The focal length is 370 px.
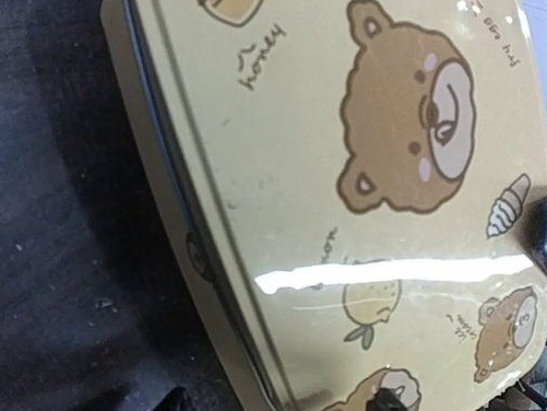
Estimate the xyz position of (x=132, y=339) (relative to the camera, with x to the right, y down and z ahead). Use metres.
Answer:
(-0.043, 0.041, 0.102)

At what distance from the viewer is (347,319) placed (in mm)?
88

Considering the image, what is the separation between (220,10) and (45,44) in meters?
0.06

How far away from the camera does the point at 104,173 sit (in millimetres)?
100

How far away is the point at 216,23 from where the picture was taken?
0.07 meters

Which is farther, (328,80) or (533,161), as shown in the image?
(533,161)

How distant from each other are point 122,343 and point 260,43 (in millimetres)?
90

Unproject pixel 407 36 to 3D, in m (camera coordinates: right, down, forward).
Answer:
(0.033, -0.042, 0.081)

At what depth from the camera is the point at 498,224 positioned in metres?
0.10

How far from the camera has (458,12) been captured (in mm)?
84

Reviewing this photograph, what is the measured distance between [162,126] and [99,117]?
0.04m

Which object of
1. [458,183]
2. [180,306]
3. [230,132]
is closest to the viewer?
[230,132]

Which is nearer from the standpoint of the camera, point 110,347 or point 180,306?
point 110,347

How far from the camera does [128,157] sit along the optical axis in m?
0.11

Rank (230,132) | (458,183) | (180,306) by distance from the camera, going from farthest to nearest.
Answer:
(180,306) > (458,183) > (230,132)

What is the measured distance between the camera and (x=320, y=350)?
0.09 m

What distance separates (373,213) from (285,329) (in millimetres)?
34

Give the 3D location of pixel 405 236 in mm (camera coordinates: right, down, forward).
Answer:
(34, 8, 90)

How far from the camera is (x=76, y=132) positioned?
9.3 cm

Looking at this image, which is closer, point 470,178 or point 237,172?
point 237,172

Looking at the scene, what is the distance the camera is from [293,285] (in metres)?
0.08

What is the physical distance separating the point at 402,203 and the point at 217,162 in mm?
47

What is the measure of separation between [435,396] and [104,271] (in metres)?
0.12
